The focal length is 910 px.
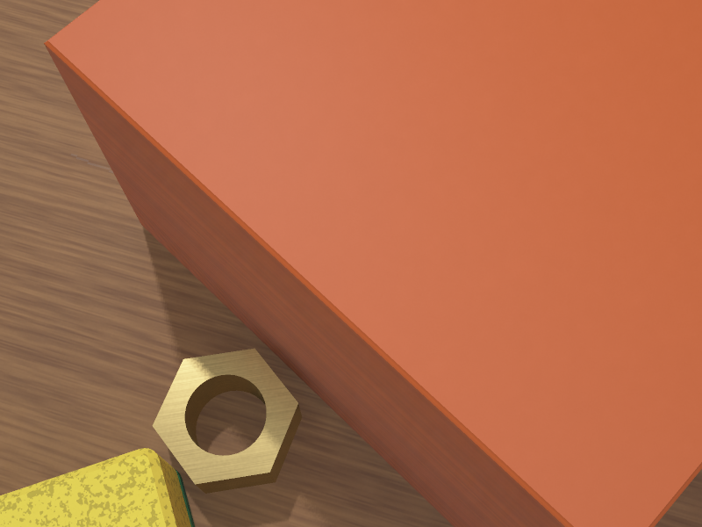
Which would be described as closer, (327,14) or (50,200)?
(327,14)

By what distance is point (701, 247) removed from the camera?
166mm

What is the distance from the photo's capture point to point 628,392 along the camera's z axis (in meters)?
0.156

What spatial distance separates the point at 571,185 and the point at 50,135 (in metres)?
0.174

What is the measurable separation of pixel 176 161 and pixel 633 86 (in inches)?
3.54

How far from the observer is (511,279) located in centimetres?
16.4

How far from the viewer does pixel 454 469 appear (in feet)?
0.599

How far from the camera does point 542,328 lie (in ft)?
0.526

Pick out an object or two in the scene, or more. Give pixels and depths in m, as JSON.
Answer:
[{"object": "nut", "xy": [212, 383], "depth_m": 0.238}]

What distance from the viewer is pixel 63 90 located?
0.936 ft

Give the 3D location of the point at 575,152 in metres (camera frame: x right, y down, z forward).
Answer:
(0.043, -0.021, 0.173)

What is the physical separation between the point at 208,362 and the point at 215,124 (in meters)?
0.079

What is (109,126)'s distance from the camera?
195 mm

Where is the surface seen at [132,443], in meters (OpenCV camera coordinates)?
(-0.059, 0.048, 0.244)

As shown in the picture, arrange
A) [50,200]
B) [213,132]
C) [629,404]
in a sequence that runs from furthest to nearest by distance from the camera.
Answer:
1. [50,200]
2. [213,132]
3. [629,404]

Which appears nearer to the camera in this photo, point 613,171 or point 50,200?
point 613,171

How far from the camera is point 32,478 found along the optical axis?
0.241 m
